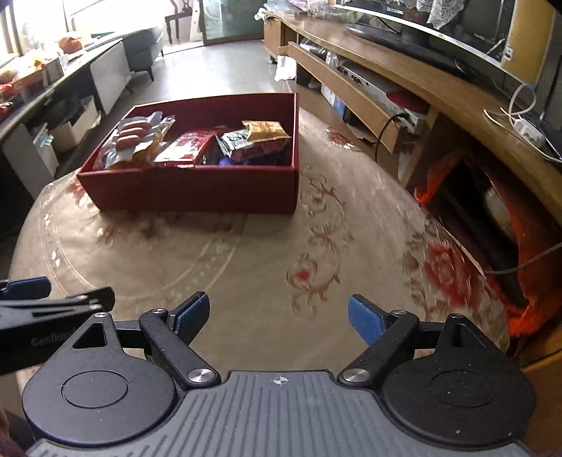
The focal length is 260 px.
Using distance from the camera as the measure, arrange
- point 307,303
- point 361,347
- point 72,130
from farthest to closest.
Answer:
point 72,130 > point 307,303 > point 361,347

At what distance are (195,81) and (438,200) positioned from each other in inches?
57.97

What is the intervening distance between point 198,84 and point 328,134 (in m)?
1.24

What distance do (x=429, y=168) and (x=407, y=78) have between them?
158 millimetres

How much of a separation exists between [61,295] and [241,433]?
325 mm

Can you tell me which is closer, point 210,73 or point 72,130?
point 72,130

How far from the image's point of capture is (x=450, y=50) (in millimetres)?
491

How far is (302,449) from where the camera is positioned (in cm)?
3.5

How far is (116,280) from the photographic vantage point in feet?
0.81

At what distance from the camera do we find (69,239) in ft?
0.91

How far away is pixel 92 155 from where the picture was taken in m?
0.28

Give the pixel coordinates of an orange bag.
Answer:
(527, 309)

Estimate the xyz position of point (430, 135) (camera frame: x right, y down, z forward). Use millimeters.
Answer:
(248, -168, 361)

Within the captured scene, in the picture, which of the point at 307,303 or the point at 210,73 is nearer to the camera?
the point at 307,303

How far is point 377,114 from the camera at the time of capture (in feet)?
1.34

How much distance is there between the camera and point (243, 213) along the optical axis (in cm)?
29.9

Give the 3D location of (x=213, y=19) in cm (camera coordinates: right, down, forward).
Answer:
(-66.1, -212.7, 184.4)

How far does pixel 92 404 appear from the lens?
1.46 inches

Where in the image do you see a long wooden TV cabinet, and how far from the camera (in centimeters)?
[404, 81], 32.6 centimeters
